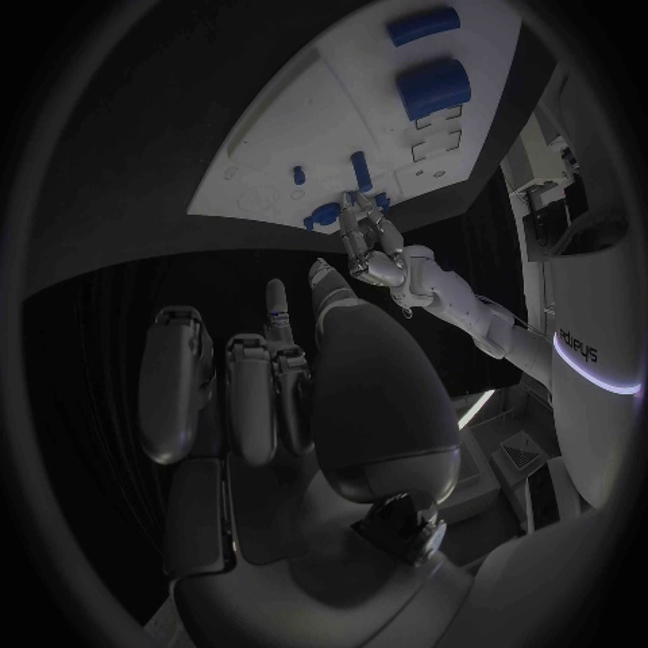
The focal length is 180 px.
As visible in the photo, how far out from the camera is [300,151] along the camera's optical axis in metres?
0.152

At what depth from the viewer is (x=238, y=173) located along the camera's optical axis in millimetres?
167

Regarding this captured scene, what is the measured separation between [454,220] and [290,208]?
131.8 cm

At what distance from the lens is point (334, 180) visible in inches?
8.64

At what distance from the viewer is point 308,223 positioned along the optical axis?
348mm

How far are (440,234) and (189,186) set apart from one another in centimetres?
140.2

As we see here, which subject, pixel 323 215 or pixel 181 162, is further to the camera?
pixel 323 215

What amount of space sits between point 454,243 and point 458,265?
0.130m

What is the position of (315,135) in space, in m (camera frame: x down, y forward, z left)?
(-0.142, 0.136, 0.005)

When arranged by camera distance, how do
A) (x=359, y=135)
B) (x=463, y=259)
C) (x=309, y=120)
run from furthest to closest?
(x=463, y=259) → (x=359, y=135) → (x=309, y=120)

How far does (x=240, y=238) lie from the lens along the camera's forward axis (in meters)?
0.346

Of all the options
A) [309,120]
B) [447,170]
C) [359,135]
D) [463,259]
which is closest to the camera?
[309,120]

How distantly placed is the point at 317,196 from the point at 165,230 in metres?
0.251

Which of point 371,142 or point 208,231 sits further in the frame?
point 208,231

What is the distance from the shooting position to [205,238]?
11.09 inches

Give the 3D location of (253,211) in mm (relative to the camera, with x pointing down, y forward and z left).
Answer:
(-144, 257, 107)

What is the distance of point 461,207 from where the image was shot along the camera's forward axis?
0.470 meters

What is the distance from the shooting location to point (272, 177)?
19.7cm

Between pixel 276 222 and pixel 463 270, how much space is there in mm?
1373

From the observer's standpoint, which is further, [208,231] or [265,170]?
[208,231]

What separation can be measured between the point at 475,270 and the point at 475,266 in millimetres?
25

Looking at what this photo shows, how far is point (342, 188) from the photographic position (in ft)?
0.892

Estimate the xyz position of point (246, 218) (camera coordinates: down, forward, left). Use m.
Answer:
(-0.141, 0.268, 0.123)
